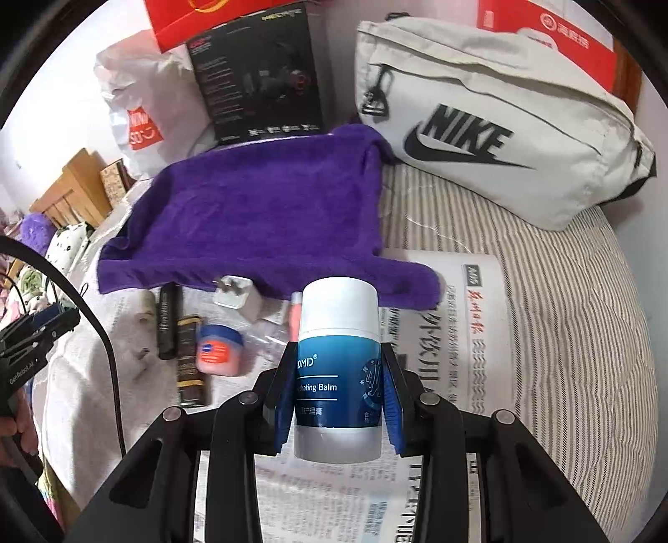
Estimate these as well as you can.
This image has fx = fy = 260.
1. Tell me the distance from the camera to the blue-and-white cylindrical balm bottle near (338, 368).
90 mm.
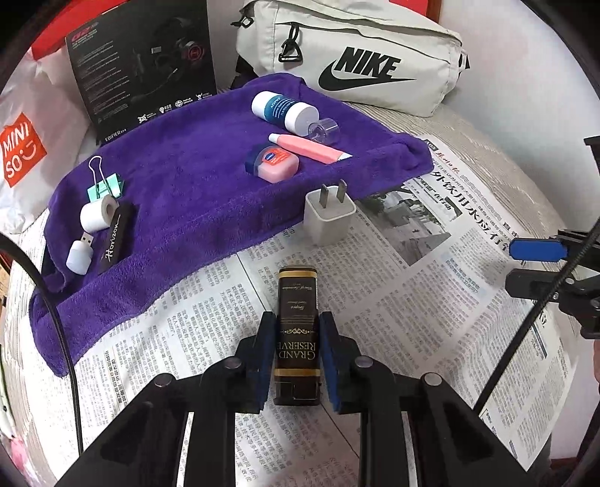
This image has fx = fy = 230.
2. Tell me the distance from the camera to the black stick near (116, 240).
137 mm.
